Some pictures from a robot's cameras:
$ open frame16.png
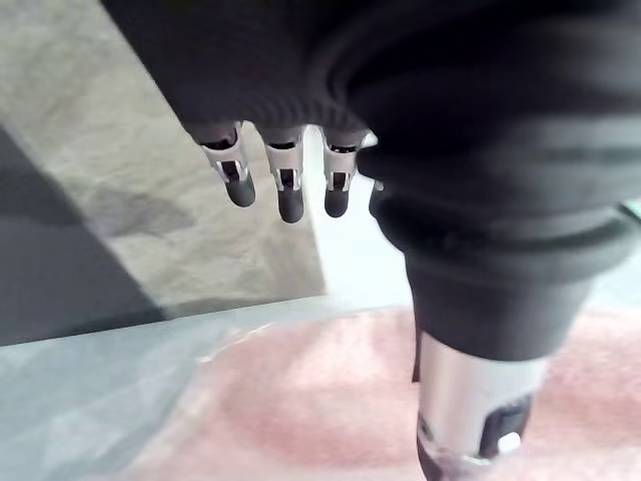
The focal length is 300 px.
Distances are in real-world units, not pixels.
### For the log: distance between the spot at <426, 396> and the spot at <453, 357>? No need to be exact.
0.02 m

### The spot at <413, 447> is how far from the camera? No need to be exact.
0.17 m

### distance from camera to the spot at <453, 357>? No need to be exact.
0.07 m

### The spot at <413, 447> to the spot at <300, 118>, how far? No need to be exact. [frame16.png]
0.18 m

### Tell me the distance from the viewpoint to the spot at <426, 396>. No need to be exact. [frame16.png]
0.09 m

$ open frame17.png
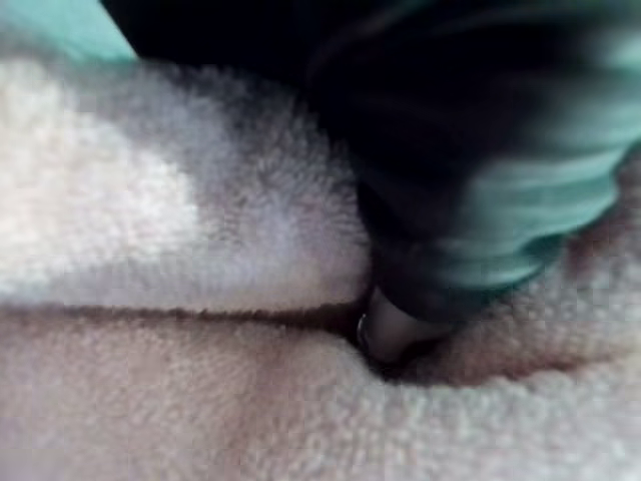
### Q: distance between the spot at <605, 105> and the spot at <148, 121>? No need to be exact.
0.09 m

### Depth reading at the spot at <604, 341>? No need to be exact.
0.06 m

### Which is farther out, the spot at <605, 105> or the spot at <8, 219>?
The spot at <8, 219>

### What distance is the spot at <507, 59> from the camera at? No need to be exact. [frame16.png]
0.04 m

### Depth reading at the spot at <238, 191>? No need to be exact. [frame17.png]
0.07 m

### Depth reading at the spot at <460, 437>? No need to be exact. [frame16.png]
0.08 m

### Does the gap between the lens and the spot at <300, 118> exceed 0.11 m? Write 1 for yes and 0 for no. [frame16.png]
0

